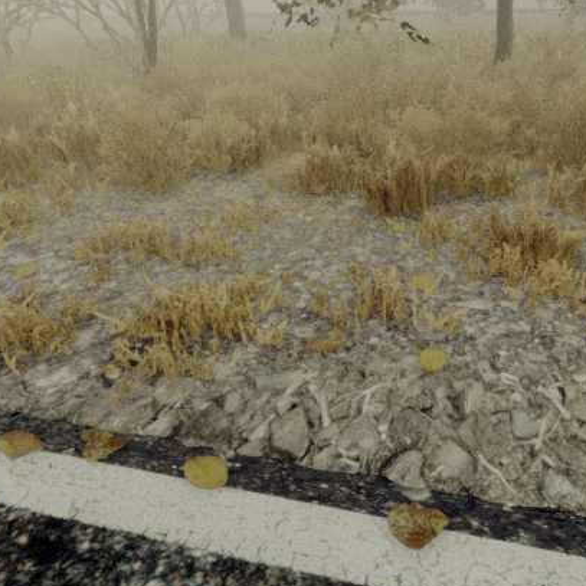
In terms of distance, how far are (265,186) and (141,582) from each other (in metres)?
2.86

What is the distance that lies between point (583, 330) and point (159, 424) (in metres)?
1.69

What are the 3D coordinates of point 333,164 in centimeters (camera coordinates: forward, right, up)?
(330, 31, 95)

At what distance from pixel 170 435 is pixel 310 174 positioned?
2.26m

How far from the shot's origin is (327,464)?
1408 millimetres

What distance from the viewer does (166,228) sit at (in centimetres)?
290

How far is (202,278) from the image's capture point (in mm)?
2462

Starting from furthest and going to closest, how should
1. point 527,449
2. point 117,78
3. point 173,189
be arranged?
point 117,78, point 173,189, point 527,449

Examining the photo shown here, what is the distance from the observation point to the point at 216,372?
1837 millimetres

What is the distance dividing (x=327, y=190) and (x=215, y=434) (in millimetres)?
2244

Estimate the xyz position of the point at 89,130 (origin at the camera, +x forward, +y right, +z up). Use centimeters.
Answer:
(415, -174, 144)

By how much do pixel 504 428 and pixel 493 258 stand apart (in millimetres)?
1190

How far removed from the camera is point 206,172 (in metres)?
3.95

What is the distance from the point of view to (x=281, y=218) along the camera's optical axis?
3.00 meters

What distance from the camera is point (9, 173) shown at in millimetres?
3608

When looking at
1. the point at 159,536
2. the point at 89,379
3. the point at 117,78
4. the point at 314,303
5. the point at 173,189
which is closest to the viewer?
the point at 159,536

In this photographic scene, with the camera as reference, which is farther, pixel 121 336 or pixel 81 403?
pixel 121 336

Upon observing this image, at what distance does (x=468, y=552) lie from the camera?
1.05 m

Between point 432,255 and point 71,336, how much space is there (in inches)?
67.9

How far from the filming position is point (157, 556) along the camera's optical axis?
1.14m

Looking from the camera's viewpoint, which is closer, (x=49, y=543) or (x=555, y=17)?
(x=49, y=543)

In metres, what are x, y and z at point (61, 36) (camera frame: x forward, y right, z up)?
(13.48, -6.55, 7.39)

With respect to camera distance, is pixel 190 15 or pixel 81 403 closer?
pixel 81 403
